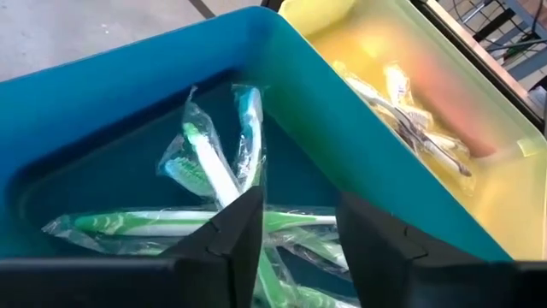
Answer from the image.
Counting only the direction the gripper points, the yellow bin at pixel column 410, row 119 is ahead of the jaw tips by 16.4 centimeters.
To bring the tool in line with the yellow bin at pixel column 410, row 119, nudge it right.
